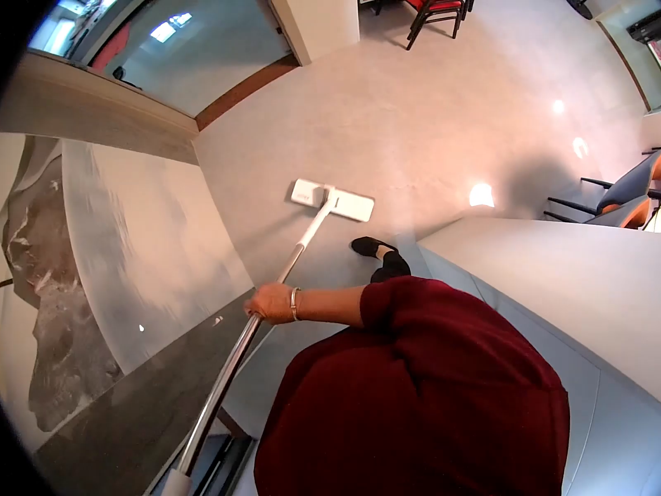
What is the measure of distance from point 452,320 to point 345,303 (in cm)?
18.9

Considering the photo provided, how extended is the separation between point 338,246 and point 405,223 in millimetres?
360

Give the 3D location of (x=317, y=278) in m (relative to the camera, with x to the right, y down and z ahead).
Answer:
(-0.070, 0.162, 1.365)

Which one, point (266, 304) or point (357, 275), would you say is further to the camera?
point (357, 275)

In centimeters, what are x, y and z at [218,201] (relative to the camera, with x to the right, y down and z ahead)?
(-66.3, -26.7, 137.8)

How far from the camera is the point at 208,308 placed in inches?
36.45

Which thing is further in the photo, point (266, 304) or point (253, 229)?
point (253, 229)

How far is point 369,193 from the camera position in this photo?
1.24 metres

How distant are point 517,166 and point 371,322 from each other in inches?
54.58

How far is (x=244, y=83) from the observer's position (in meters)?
1.30

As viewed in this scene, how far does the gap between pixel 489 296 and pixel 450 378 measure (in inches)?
15.98

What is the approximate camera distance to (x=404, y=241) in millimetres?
1267

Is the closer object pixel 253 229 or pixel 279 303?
pixel 279 303

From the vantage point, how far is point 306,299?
42.8cm

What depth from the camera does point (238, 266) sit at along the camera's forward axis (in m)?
1.30

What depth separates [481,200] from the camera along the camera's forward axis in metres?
1.16

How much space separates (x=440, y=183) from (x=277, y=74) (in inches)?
44.96

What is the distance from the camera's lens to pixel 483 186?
115.5 centimetres

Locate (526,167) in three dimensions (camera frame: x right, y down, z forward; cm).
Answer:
(112.0, -48.1, 110.1)

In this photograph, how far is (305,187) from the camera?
1.28 metres

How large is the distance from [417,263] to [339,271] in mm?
410
